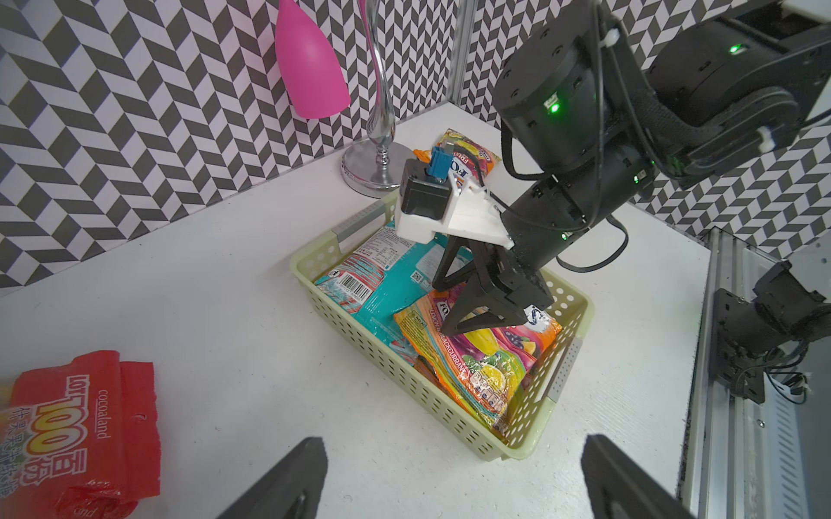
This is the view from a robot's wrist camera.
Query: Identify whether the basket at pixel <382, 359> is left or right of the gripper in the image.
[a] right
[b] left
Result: [b] left
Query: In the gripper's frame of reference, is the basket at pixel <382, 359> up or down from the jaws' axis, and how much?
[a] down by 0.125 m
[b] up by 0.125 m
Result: [a] down by 0.125 m
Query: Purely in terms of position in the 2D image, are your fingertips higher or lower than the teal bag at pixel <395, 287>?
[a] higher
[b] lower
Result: [b] lower
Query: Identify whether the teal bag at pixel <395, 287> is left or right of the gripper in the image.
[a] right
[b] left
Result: [b] left
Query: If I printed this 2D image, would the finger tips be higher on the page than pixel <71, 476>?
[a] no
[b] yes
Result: [b] yes
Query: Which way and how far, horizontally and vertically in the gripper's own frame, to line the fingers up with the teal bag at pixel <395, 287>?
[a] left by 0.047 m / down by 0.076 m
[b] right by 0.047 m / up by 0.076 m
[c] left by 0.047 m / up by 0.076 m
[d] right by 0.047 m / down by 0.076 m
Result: [a] left by 0.047 m / down by 0.076 m
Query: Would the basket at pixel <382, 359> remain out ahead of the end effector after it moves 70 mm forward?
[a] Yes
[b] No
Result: [a] Yes
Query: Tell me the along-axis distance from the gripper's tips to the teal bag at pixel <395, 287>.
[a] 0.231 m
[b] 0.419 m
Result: [a] 0.231 m
